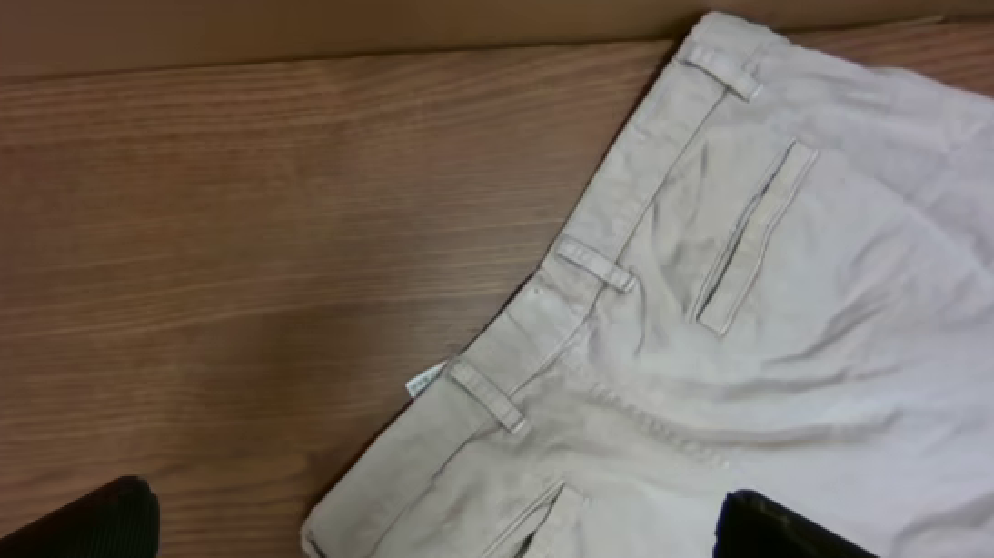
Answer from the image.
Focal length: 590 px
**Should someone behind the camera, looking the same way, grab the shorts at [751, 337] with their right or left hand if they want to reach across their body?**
Left

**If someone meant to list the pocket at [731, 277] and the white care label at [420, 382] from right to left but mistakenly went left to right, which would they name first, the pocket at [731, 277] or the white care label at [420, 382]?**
The white care label

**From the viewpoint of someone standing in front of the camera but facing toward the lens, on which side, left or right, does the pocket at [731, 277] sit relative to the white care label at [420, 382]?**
Left

